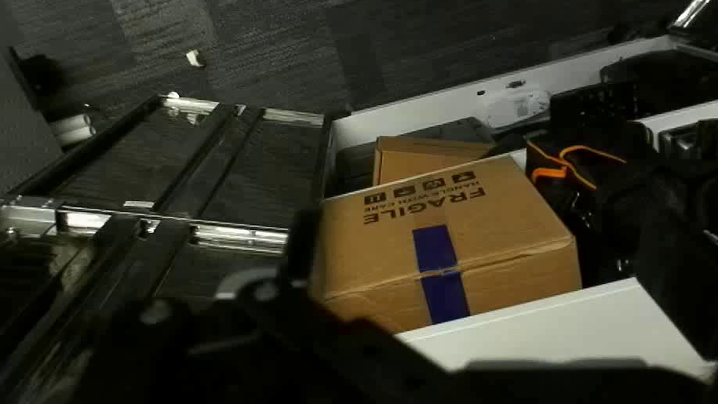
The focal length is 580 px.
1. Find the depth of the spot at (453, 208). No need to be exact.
approx. 86 centimeters
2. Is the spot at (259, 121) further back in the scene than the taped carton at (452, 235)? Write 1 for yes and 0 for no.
1
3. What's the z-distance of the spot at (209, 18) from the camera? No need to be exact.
approx. 152 centimeters
